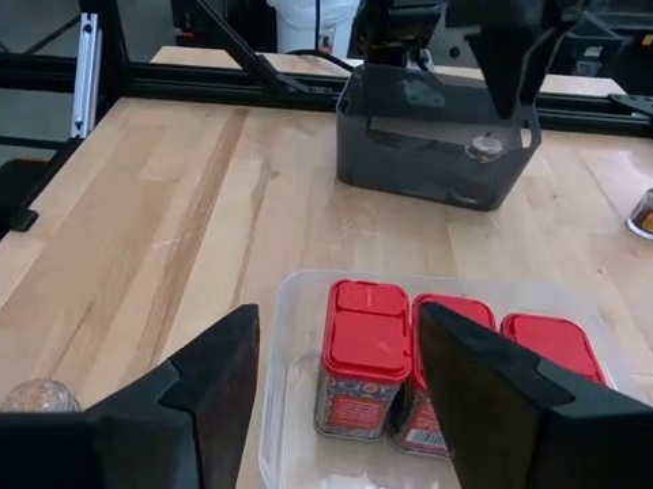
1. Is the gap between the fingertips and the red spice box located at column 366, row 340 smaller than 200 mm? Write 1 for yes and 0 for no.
1
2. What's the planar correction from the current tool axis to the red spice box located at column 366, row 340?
29 mm right / 77 mm down
